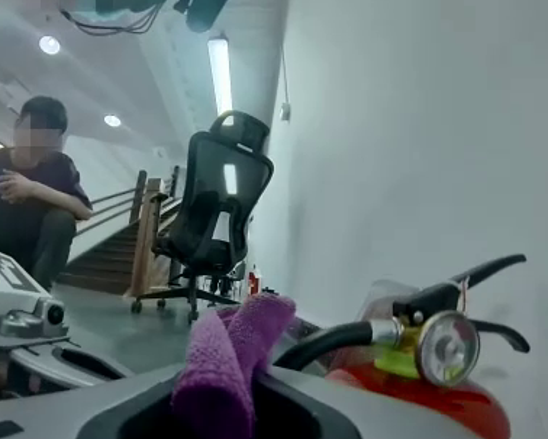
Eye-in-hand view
> Point to a seated person, then give the depth in inches. Answer in JSON.
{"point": [31, 193], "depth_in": 19}
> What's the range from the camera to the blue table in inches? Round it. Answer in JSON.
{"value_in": null}
> Depth to point (412, 228), please. Use inches. Round it. Answer in JSON.
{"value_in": 11}
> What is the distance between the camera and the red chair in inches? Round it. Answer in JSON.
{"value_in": null}
> How far off is the office chair from whoever took this picture in inches? Round it. Answer in JSON.
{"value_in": 44}
